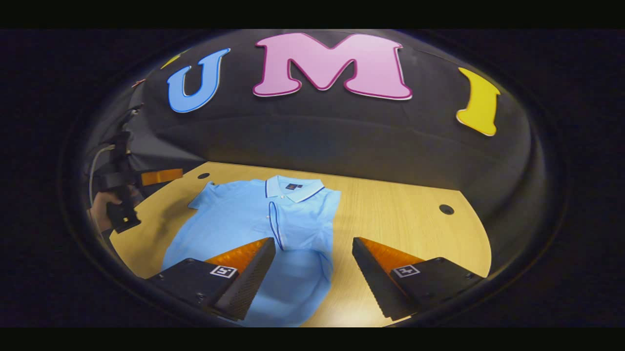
Give a pixel on the shirt, and its distance along the optical axis in centimeters.
Answer:
<253, 229>, 30cm
What's the distance between the wooden tabletop @ <405, 219> and pixel <284, 232> (centimeters)? A rough figure will do. Number only.
Answer:
30
Give a pixel on the collar, and its distance along the optical axis in centimeters.
Answer:
<292, 187>, 44cm
